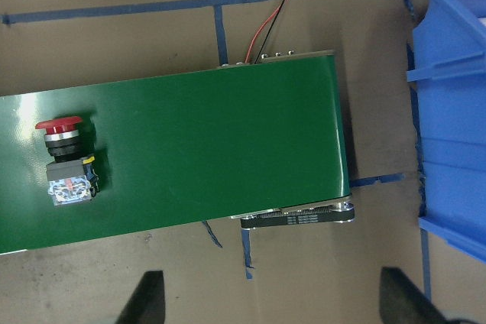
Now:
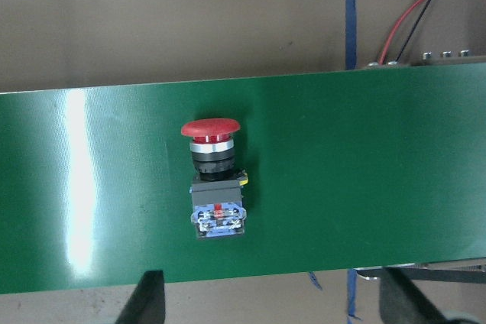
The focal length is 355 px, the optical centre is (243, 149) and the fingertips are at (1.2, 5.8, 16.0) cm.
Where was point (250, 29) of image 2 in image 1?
[142, 46]
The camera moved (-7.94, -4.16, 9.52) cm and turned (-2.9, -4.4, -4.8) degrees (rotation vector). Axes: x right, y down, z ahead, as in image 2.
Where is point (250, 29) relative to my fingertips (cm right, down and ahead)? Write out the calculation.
In image 1: (142, 46)
Lens distortion: small
With the camera's turn undone = (142, 46) rotated by (2.9, 4.4, 4.8) degrees = (179, 21)
Disparity in x = 179 - 250 = -71 px
Pixels from centre = 179 - 243 = -64 px
Depth = (focal length × move right - pixels from centre × move ahead) / disparity = (355 × (-7.94) - (-64) × 9.52) / (-71) = (-2818.7 - (-609.28)) / (-71) = -2209.42 / (-71) = 31.1 cm
Right of the camera = (x - centre x) × depth / focal length = (250 - 243) × 31.1 / 355 = 0.6 cm
Down from the camera = (y - centre y) × depth / focal length = (29 - 149) × 31.1 / 355 = -10.5 cm
From the fingertips = (right, down, depth) - fingertips = (0.6, -10.5, 31.1) - (1.2, 5.8, 16.0) = (-0.6, -16.3, 15.1) cm
If I closed now, would that point be between the fingertips? no
